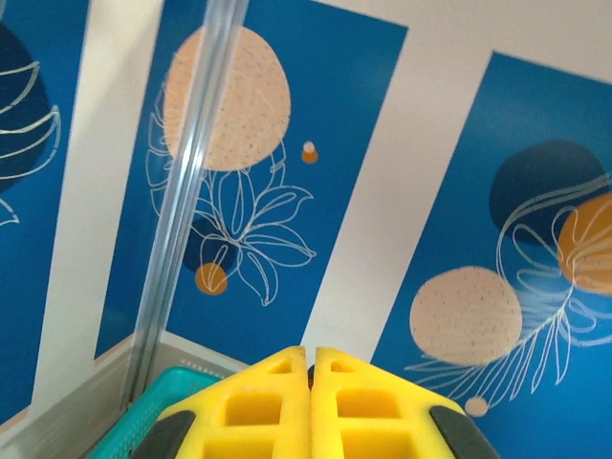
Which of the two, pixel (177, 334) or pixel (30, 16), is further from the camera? Pixel (177, 334).
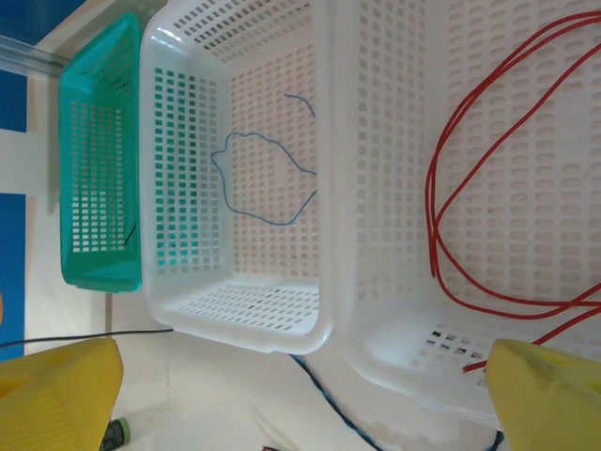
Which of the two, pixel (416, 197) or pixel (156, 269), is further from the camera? Pixel (156, 269).
